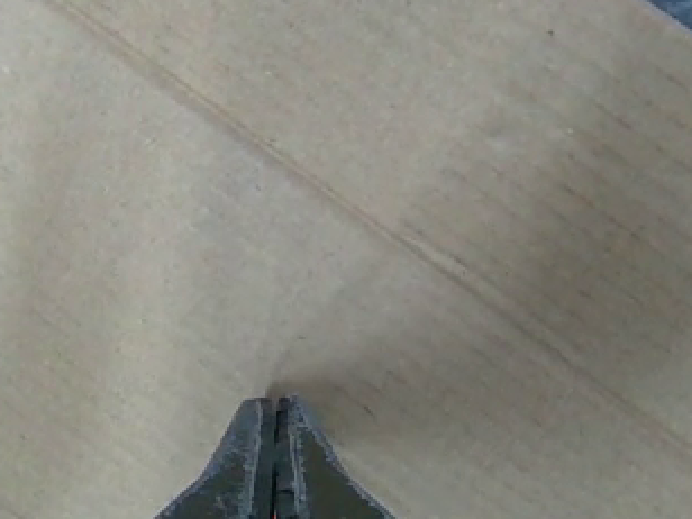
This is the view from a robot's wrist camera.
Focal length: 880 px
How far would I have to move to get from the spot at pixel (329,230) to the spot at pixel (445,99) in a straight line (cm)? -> 2.7 cm
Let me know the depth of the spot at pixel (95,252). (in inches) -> 6.0 in
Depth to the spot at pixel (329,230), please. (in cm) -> 14.2 cm
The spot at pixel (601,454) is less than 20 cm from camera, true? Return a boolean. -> true
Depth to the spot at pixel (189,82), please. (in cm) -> 14.3 cm
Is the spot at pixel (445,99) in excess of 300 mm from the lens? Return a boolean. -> false
